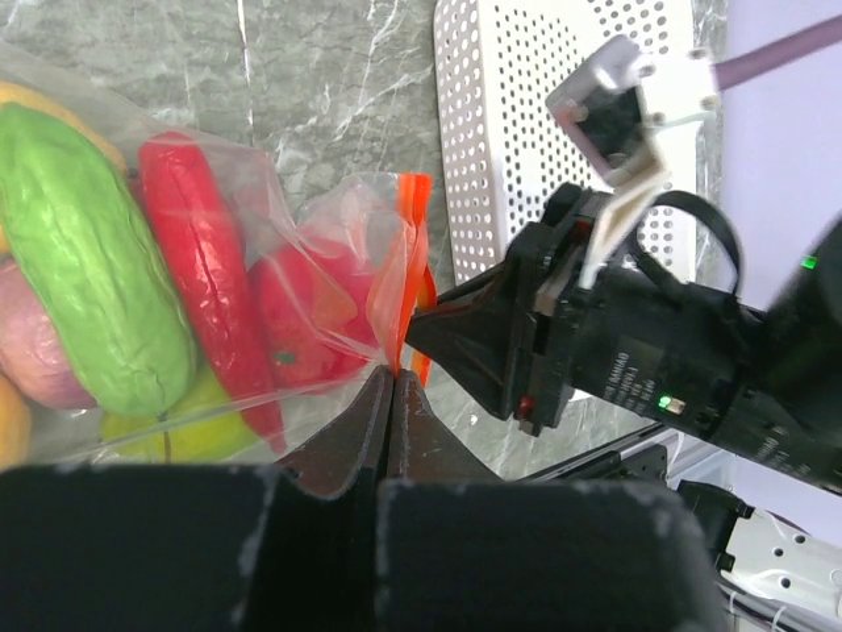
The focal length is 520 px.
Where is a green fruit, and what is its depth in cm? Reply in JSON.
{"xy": [86, 253], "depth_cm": 19.5}
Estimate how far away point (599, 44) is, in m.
0.48
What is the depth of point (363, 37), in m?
0.36
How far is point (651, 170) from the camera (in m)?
0.16
